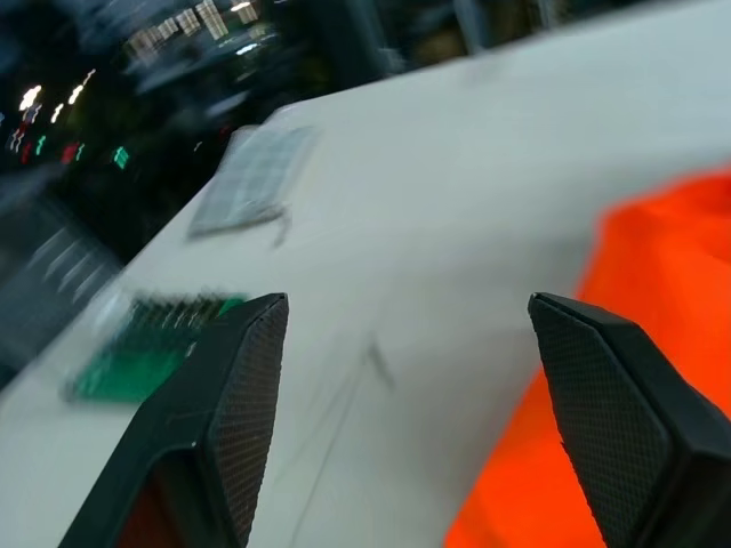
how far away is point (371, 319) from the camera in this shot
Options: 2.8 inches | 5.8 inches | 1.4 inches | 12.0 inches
12.0 inches
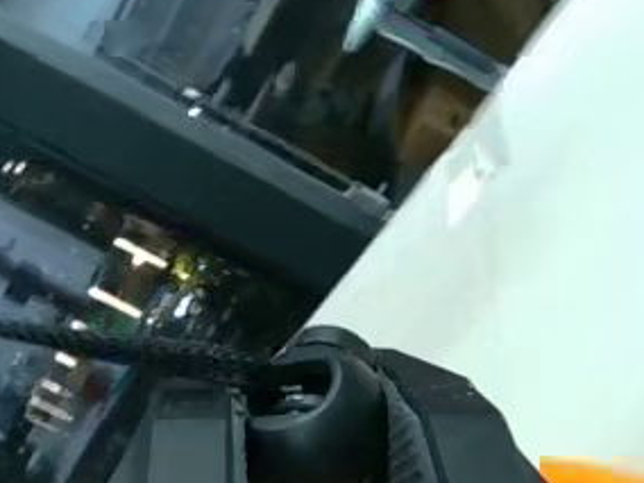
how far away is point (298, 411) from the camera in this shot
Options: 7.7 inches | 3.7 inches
3.7 inches
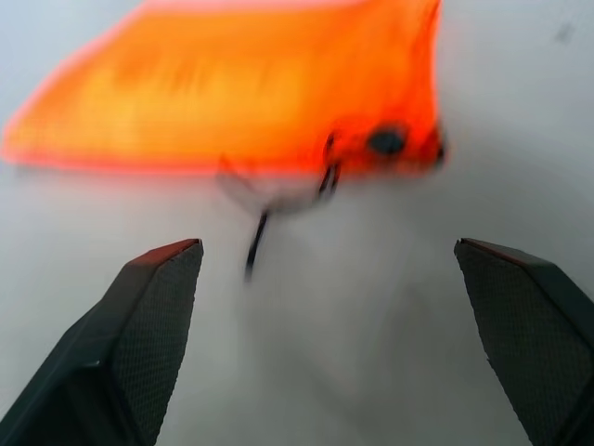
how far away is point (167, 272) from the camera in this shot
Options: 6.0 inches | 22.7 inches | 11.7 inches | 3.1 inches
3.1 inches
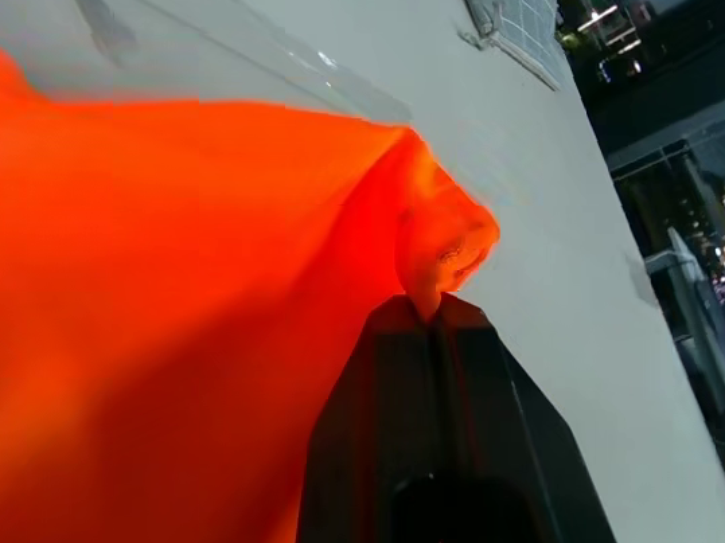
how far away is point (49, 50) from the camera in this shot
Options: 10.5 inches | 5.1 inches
5.1 inches
